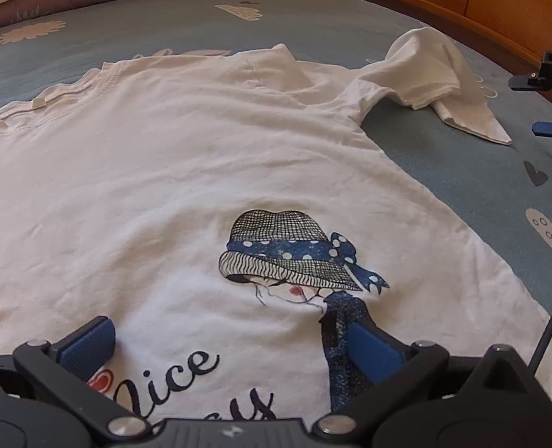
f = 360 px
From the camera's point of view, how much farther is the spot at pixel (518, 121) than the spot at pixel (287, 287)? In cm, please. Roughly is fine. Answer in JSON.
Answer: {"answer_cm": 23}
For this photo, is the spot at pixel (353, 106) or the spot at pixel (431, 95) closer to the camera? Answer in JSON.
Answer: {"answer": "spot at pixel (353, 106)"}
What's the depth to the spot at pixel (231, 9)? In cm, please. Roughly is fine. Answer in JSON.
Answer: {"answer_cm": 57}
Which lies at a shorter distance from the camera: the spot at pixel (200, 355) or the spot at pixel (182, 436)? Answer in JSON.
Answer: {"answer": "spot at pixel (182, 436)"}
